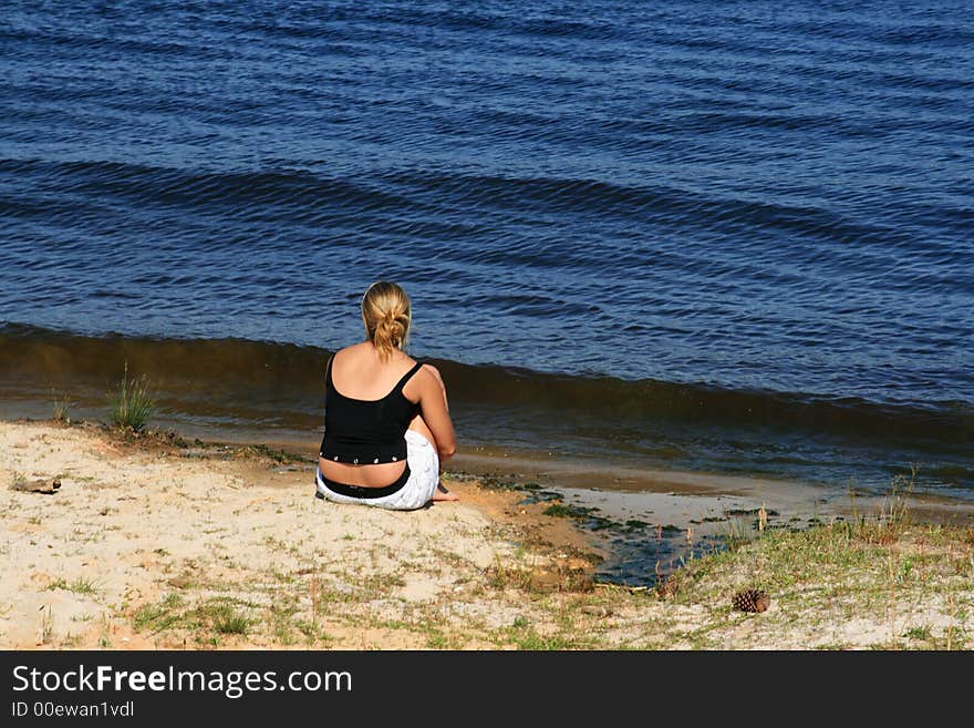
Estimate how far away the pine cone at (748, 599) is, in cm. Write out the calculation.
Opposite edges: (731, 601), (770, 601)
Physical size ~ 20.2 cm
Apparent size = 770 - 731 = 39 px
Focal length ~ 2480 px
Depth = focal length * physical size / apparent size = 2480 * 20.2 / 39 = 1284.5 cm
